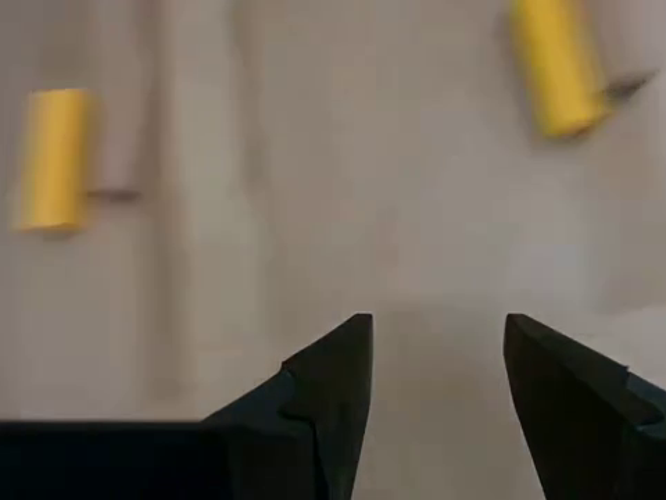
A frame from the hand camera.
Compute the distance along the gripper's forward axis from the finger tips to the yellow block located at [54, 174].
5.0 inches
what's the in-plane offset to the yellow block located at [54, 174] from the tool tip's line
Left: 7.3 inches, then up: 0.5 inches
